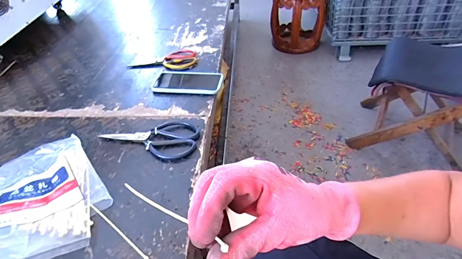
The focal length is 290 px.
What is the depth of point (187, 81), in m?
0.737
